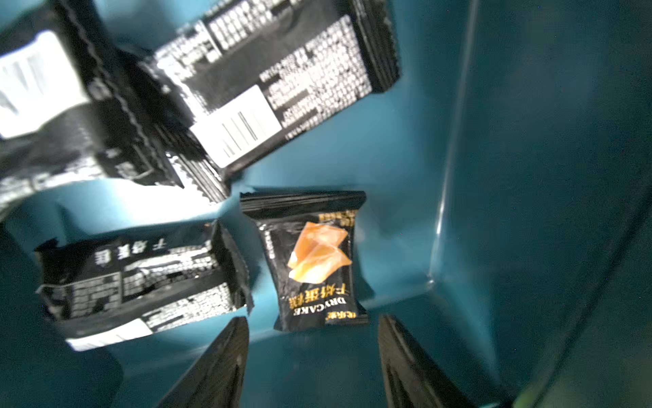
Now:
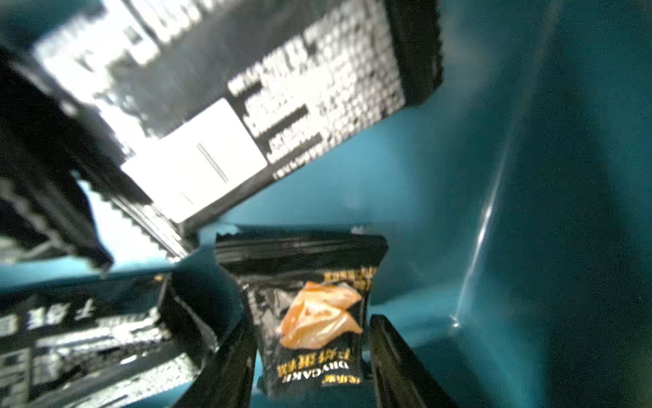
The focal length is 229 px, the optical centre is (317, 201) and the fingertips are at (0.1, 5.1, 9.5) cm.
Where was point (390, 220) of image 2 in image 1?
[370, 182]
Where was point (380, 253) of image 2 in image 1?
[360, 201]
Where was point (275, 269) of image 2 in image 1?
[284, 213]
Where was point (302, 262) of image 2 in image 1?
[302, 208]
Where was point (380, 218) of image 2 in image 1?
[362, 180]
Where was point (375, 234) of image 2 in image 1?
[358, 190]
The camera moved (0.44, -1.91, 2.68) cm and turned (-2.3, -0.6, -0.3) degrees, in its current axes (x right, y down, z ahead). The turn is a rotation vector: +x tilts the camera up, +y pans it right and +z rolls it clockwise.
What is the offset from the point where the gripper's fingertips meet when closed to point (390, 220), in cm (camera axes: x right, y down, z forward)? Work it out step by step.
Same point in image 1: (370, 182)
Lens distortion: small
With the camera's turn undone = (370, 182) rotated by (2.3, 0.6, 0.3) degrees = (373, 173)
Shift in y = 173 - 220 = -47 px
Pixels from centre = 173 - 201 = -28 px
Depth = (focal length * move down - pixels from centre * move ahead) / shift = (229 * (-1.91) - (-28) * 2.68) / (-47) = (-437.39 - (-75.04)) / (-47) = -362.35 / (-47) = 7.7 cm
Right of the camera = (x - centre x) * depth / focal length = (390 - 317) * 7.7 / 229 = 2.5 cm
Down from the camera = (y - centre y) * depth / focal length = (220 - 201) * 7.7 / 229 = 0.6 cm
From the fingertips = (right, down, depth) - fingertips = (2.5, 0.6, 7.7) - (0.1, 5.1, 9.5) = (2.4, -4.5, -1.8) cm
Would the fingertips close on that exact spot? no
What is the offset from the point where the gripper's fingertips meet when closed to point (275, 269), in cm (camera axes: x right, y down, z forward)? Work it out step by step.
Same point in image 1: (284, 213)
Lens distortion: small
With the camera's turn undone = (284, 213) rotated by (2.3, 0.6, 0.3) degrees = (286, 204)
Shift in y = 204 - 269 = -65 px
Pixels from centre = 204 - 201 = 3 px
Depth = (focal length * move down - pixels from centre * move ahead) / shift = (229 * (-1.91) - 3 * 2.68) / (-65) = (-437.39 - 8.04) / (-65) = -445.43 / (-65) = 6.9 cm
Right of the camera = (x - centre x) * depth / focal length = (275 - 317) * 6.9 / 229 = -1.3 cm
Down from the camera = (y - centre y) * depth / focal length = (269 - 201) * 6.9 / 229 = 2.0 cm
From the fingertips = (right, down, depth) - fingertips = (-1.3, 2.0, 6.9) - (0.1, 5.1, 9.5) = (-1.4, -3.1, -2.6) cm
Would the fingertips close on that exact spot? no
